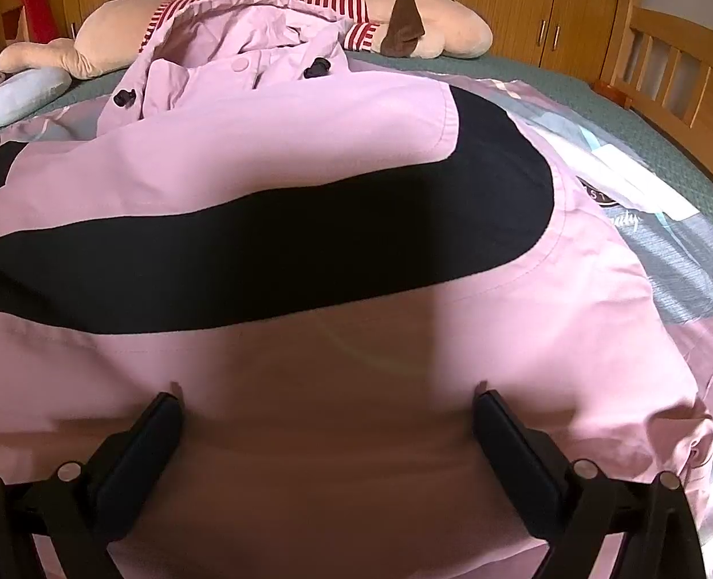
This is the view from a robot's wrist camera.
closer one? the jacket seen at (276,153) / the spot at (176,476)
spot at (176,476)
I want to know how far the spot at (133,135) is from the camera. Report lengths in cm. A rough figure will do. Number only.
13
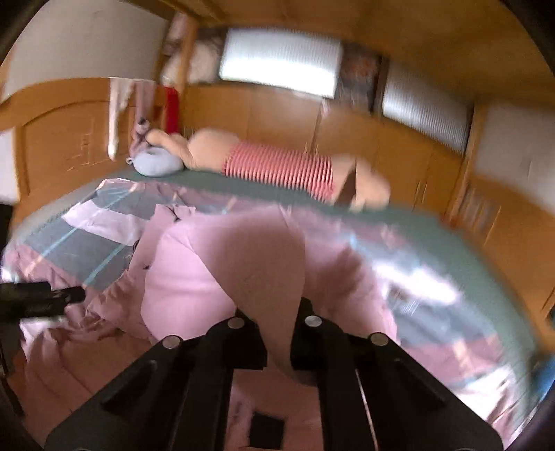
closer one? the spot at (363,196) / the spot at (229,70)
spot at (363,196)
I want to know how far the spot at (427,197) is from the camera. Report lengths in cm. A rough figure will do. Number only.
116
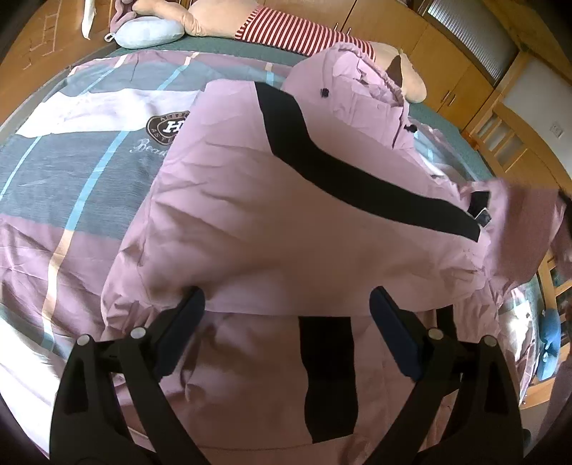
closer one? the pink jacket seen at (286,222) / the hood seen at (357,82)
pink jacket
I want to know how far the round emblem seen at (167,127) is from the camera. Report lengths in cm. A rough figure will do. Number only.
24
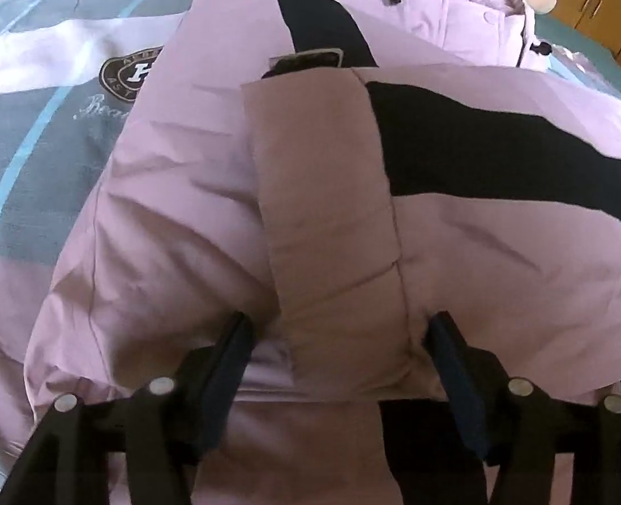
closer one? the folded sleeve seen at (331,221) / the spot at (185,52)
folded sleeve seen at (331,221)
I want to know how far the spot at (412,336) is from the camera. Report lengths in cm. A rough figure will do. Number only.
11
